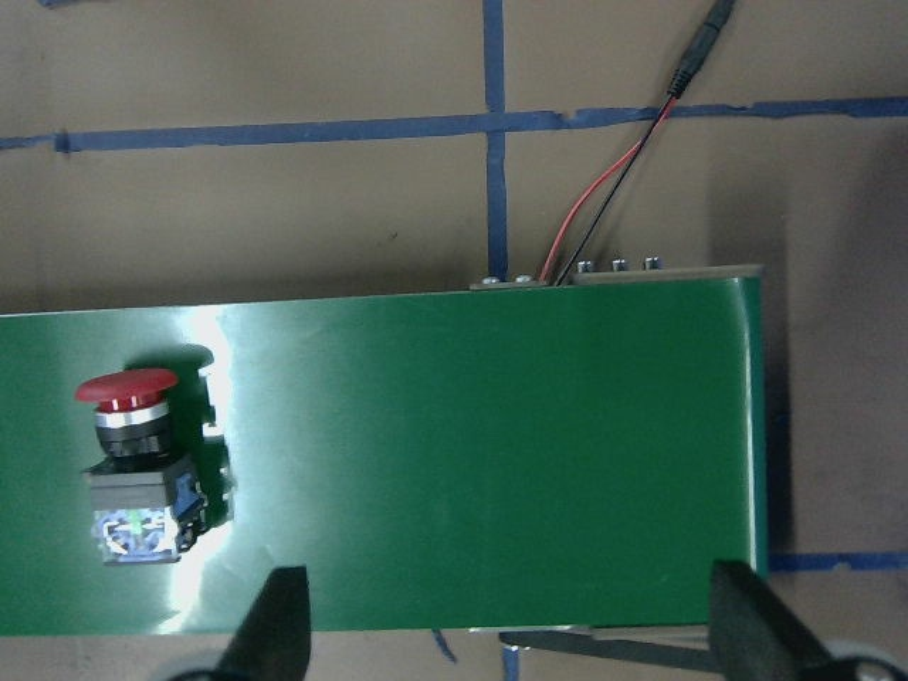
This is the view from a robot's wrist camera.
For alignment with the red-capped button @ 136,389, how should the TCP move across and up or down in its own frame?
14.8 cm to the left and 2.3 cm up
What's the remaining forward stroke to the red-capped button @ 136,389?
about 12.3 cm
